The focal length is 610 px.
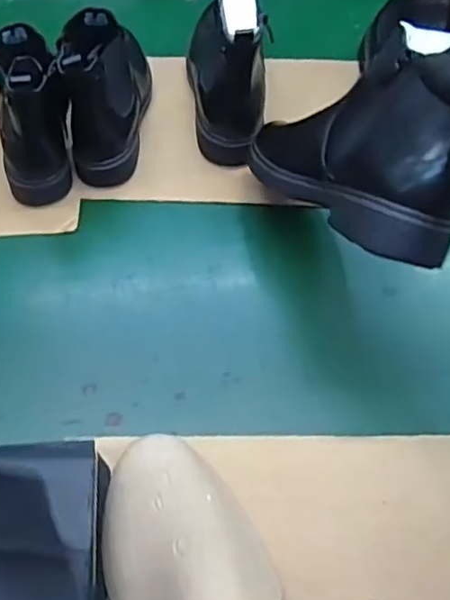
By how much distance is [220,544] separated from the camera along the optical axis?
413mm

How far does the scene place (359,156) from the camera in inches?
19.30

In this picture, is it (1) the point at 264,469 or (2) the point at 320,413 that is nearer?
(1) the point at 264,469

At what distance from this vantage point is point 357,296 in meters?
0.617

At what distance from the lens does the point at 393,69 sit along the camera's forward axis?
0.460 meters

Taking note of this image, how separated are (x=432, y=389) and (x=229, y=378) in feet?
0.630

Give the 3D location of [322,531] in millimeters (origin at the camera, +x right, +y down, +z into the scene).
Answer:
(69, 166, 480)

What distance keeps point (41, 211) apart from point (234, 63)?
0.262 meters

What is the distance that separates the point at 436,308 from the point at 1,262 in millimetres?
441

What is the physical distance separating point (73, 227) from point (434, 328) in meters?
0.376

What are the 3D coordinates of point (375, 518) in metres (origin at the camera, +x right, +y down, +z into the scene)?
(0.109, 0.158, 0.485)

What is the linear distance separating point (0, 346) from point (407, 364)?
1.289 feet

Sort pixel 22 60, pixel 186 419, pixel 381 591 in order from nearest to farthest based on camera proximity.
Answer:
pixel 381 591, pixel 186 419, pixel 22 60

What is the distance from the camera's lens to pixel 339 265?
2.067ft

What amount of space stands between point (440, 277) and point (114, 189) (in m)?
0.347

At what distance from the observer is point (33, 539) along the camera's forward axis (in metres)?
0.342

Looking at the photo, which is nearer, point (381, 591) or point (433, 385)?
point (381, 591)

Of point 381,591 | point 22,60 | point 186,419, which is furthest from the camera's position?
point 22,60

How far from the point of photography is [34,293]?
0.614m

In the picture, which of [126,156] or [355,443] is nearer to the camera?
[355,443]

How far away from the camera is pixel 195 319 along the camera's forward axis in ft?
1.923

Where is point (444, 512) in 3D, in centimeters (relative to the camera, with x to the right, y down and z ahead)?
(15.9, 15.2, 48.8)

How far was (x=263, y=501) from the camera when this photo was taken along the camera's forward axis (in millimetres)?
481
